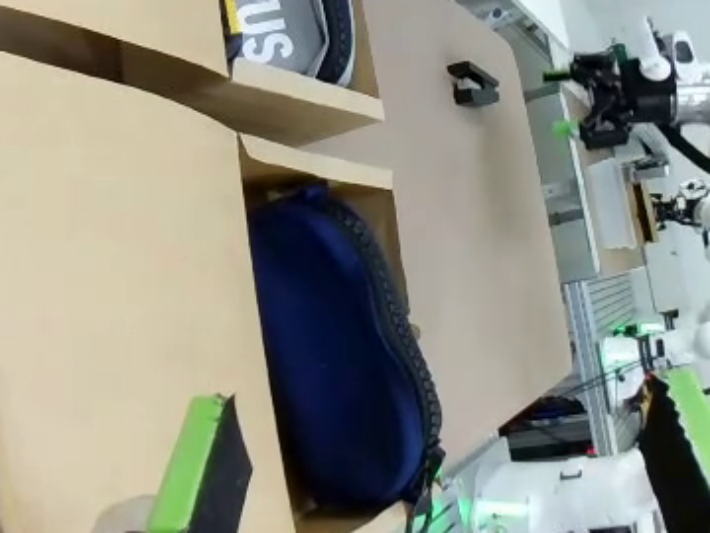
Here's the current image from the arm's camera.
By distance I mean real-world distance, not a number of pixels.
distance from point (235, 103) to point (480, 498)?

31.9 in.

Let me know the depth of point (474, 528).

39.7 in.

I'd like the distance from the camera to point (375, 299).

17.9 in.

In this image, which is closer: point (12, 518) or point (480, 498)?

Point (12, 518).

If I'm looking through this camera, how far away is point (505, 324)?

36.6 in.

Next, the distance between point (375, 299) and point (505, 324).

20.2 in.

